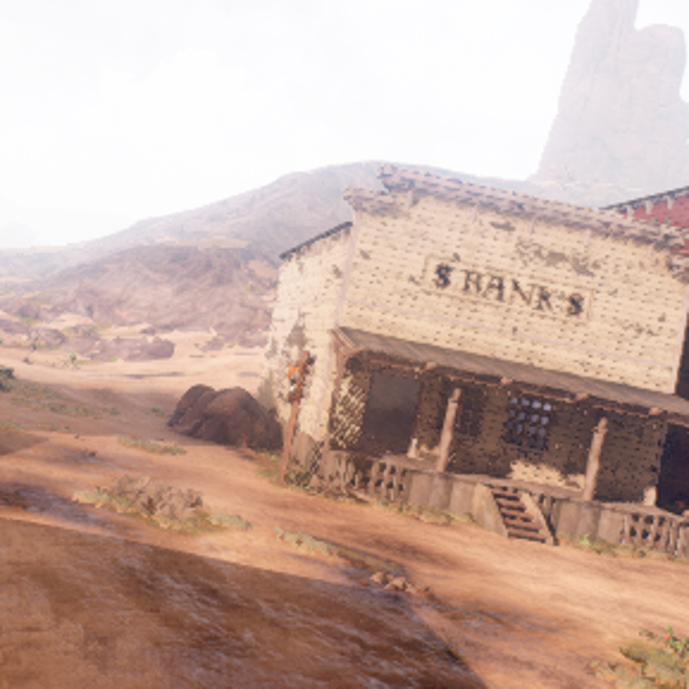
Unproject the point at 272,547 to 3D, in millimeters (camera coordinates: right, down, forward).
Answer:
(-1288, 3365, 12913)

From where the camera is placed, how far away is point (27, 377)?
98.3 feet

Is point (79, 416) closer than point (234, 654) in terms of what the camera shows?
No

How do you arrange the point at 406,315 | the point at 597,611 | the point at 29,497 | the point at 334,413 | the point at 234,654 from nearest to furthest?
the point at 234,654 → the point at 29,497 → the point at 597,611 → the point at 334,413 → the point at 406,315

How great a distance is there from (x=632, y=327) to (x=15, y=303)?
4536 cm

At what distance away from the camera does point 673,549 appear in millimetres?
22481

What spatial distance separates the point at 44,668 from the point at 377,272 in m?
16.8

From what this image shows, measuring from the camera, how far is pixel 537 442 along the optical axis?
23.7 meters

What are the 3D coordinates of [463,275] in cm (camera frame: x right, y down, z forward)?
(314, -201, 2285)

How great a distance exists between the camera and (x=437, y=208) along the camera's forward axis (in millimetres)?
22584

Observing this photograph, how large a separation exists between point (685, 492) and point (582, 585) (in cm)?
1102

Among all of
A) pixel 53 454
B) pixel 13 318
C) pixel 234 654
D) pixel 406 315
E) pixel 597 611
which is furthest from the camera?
pixel 13 318

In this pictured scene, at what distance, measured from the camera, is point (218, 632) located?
8.55 metres

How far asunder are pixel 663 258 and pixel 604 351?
3.24 m

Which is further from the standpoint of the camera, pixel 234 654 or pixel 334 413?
pixel 334 413

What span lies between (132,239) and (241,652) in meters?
68.6

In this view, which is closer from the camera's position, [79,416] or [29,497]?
[29,497]

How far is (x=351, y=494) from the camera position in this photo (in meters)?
18.2

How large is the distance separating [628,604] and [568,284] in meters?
10.6

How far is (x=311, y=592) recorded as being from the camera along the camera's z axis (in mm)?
10962

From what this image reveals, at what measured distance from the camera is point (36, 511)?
36.3 ft

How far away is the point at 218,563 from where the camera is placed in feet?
36.3

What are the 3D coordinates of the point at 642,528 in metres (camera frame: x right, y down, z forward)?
(7.40, 4.72, 22.25)
